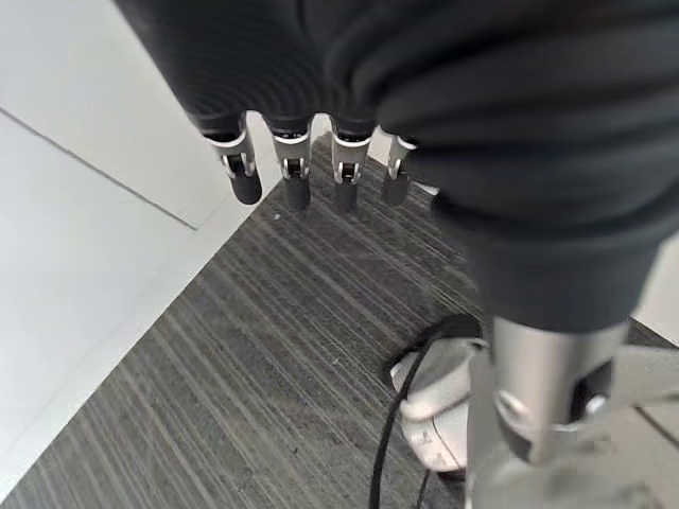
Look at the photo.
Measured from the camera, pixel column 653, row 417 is 14.4 cm away.
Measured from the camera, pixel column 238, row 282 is 72.1 cm away.
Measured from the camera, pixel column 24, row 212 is 45.9 cm away.
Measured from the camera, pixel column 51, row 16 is 35.6 cm away.
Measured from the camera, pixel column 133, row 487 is 66.4 cm away.
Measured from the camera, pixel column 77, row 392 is 74.4 cm away.
